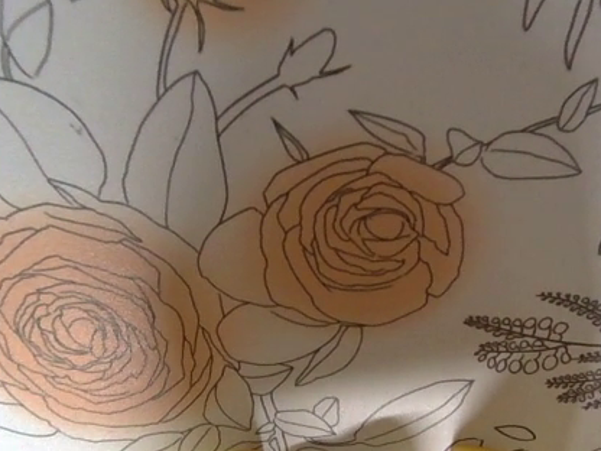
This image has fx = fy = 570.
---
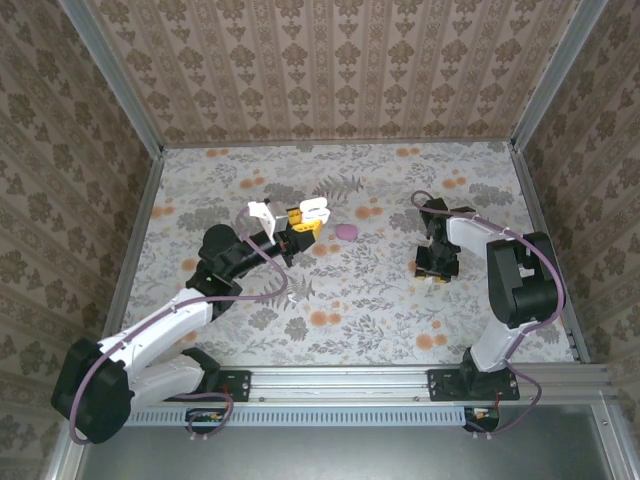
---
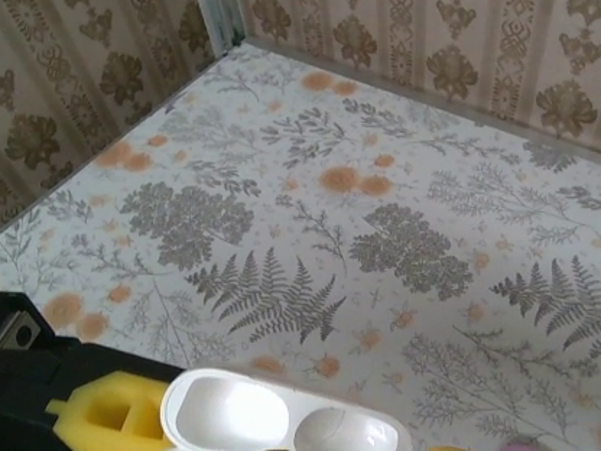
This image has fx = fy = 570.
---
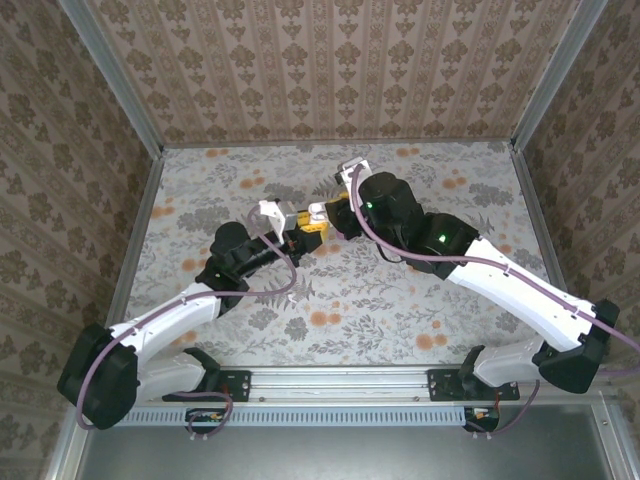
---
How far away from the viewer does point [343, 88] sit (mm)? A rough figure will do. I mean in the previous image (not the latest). The camera is 719 mm from point [343, 88].
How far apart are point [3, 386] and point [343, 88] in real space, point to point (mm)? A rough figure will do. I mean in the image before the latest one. It's about 625 mm.
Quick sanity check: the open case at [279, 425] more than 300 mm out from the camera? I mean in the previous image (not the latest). no
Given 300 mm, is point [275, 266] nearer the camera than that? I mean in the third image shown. no
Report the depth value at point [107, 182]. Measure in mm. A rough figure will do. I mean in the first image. Point [107, 182] sits about 72 mm away.
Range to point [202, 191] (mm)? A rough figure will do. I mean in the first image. Roughly 71 mm from the viewpoint.
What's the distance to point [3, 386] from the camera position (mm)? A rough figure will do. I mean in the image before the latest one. Its depth is about 145 mm.
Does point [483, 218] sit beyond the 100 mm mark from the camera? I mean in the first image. no
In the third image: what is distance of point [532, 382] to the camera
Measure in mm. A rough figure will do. 431 mm.
